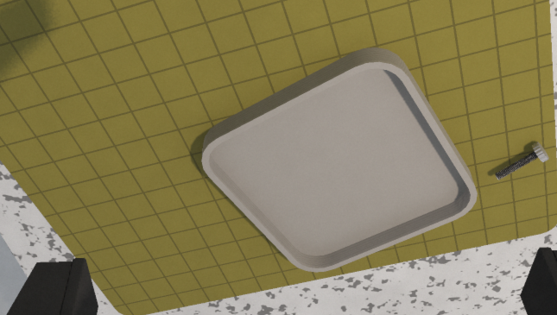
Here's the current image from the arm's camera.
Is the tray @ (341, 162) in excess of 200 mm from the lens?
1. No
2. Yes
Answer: 2. Yes
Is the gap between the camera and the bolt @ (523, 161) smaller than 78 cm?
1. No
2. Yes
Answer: 2. Yes
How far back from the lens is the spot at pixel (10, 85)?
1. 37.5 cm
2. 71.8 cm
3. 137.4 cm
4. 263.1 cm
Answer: 1. 37.5 cm
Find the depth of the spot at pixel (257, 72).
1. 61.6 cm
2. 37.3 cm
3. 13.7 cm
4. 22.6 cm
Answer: 2. 37.3 cm
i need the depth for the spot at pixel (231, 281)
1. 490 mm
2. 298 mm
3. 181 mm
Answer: 1. 490 mm
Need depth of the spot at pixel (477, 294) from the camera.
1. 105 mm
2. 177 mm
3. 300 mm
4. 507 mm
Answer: 4. 507 mm
